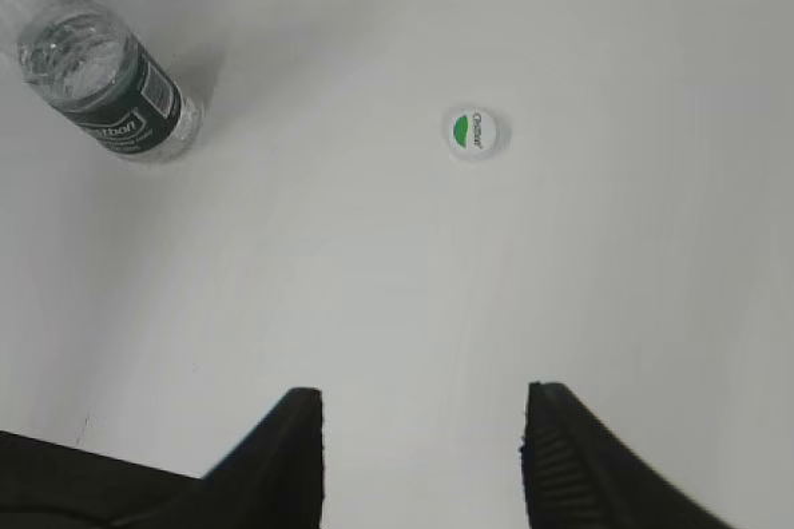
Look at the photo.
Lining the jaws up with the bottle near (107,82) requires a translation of 15.6 centimetres left and 3.3 centimetres up.
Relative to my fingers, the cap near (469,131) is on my right.
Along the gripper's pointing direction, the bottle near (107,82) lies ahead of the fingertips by 25.6 centimetres.
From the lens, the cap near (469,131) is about 41.1 centimetres away.
